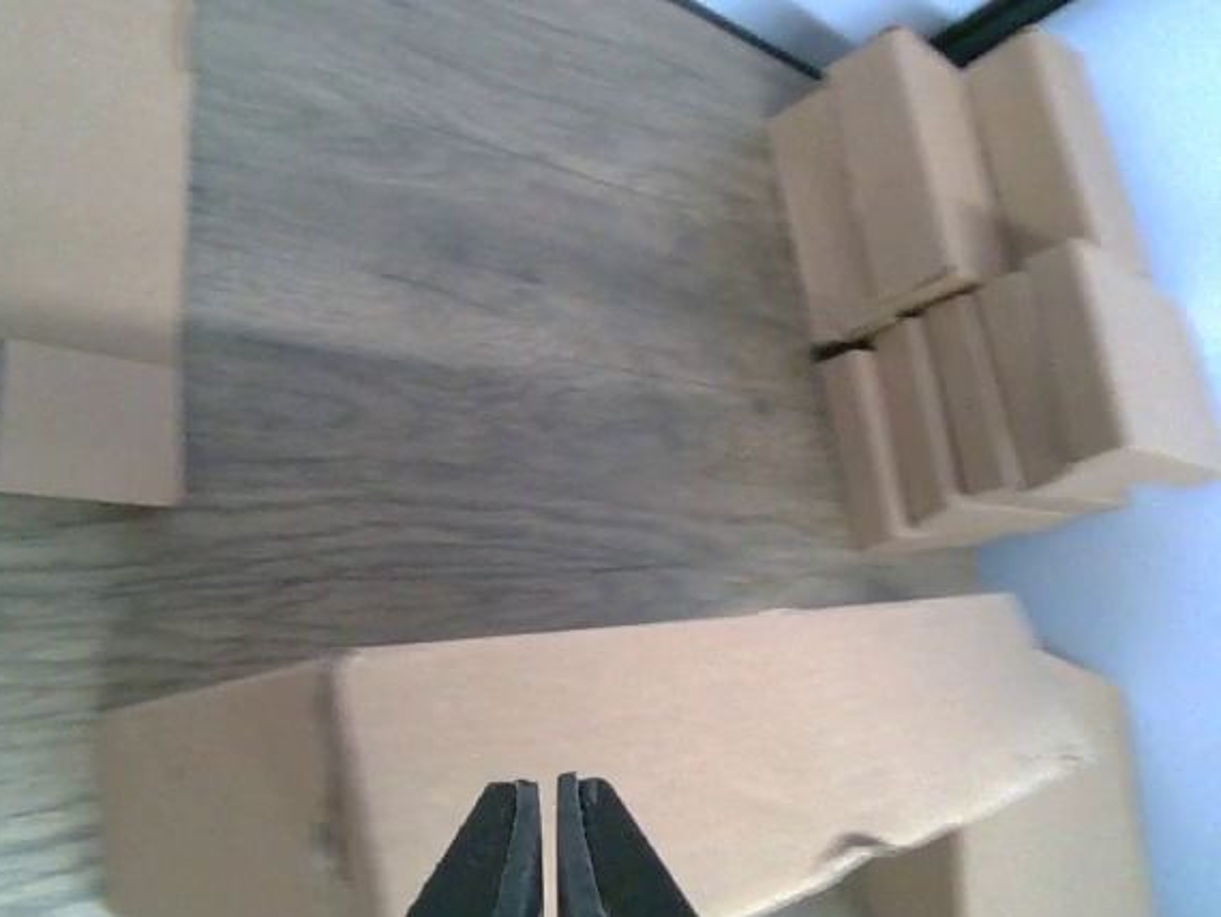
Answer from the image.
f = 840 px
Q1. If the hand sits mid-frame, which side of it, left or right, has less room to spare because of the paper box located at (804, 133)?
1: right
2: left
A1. 1

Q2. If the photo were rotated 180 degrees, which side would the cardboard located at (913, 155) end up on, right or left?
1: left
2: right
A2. 1

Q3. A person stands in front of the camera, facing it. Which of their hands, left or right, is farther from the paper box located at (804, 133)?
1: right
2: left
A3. 1

